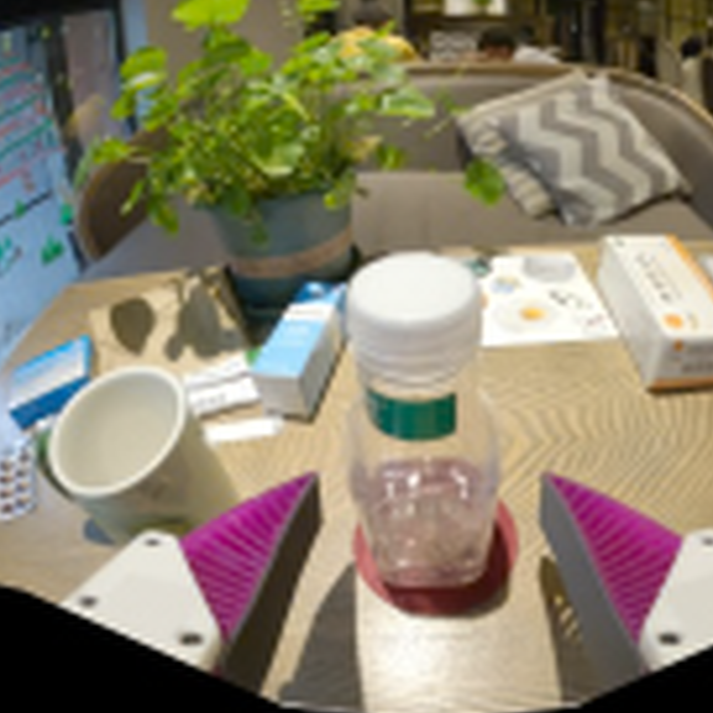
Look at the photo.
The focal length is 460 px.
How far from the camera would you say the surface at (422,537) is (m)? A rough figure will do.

0.17 metres

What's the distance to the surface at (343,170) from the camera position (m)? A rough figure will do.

0.38 metres

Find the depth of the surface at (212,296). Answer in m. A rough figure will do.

0.41 metres

